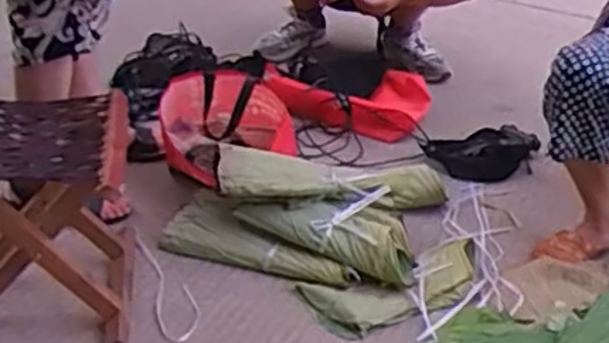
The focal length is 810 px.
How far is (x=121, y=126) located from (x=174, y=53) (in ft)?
3.112

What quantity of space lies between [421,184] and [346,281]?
0.337m

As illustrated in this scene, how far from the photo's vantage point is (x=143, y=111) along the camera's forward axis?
207.2cm

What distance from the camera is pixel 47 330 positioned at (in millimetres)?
1374

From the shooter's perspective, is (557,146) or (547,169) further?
(547,169)

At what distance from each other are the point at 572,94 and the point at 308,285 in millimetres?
588

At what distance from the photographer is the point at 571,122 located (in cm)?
145.0

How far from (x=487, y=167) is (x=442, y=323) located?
2.011 feet

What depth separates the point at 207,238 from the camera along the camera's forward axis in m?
1.569

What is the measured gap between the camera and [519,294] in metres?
1.481

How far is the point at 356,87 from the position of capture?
7.089ft

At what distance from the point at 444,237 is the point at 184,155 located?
56.7 cm

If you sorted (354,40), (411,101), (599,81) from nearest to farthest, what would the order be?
(599,81)
(411,101)
(354,40)

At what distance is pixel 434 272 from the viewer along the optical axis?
1528 millimetres

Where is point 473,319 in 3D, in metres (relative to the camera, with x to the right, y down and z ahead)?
(0.294, 0.257, 1.418)

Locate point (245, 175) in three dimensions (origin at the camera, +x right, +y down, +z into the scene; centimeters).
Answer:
(-11.0, 0.6, 152.6)

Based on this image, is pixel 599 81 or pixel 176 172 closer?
pixel 599 81

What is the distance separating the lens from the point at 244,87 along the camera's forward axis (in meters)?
1.740

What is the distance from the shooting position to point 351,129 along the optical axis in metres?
2.010

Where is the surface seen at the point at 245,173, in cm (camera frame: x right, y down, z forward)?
(-11.0, 0.4, 152.7)

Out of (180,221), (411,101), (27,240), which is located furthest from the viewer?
(411,101)

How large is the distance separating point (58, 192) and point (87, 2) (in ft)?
1.064

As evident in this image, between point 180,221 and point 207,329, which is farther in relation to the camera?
point 180,221
